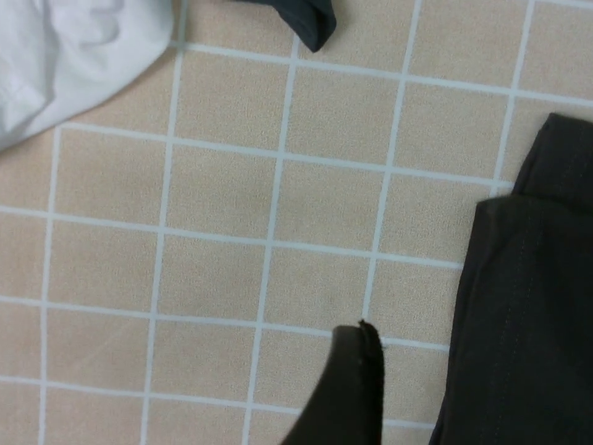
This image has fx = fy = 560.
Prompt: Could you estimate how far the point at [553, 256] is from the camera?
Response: 24.4cm.

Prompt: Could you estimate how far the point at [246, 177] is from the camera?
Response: 24.6cm.

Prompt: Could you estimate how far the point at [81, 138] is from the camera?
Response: 24.2cm.

